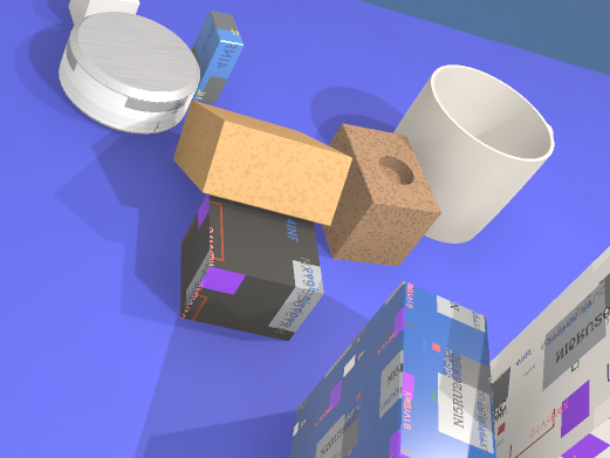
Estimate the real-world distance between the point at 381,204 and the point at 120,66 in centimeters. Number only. 17
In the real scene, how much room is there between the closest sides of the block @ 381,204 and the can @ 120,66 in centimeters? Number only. 9
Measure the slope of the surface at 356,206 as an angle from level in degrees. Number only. 90
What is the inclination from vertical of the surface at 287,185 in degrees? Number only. 33
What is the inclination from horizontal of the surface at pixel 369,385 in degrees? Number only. 90
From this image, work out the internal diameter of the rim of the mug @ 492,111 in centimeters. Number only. 9
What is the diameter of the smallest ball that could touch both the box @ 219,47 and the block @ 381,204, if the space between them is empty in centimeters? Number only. 8
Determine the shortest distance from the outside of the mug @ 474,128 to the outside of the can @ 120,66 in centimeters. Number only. 14
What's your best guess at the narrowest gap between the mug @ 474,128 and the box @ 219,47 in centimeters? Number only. 12
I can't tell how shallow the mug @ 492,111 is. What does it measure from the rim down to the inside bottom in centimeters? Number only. 8
